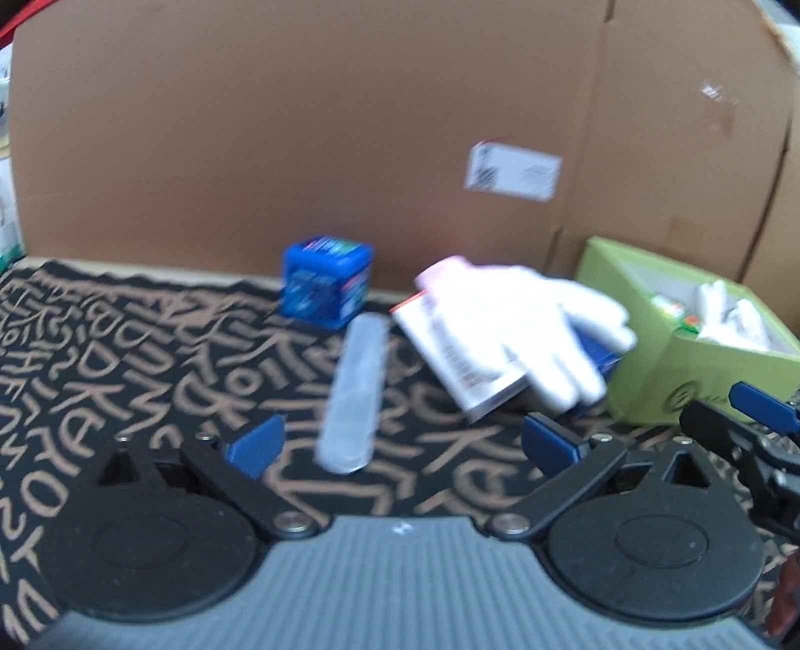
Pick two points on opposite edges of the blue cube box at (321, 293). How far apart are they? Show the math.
Actual size ≈ 7.2 cm
Endpoints: (316, 325), (331, 237)
Size in pixels = √((331 - 316)² + (325 - 237)²) = 89 px
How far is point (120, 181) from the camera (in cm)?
27.1
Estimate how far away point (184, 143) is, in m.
0.262
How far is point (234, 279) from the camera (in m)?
0.330
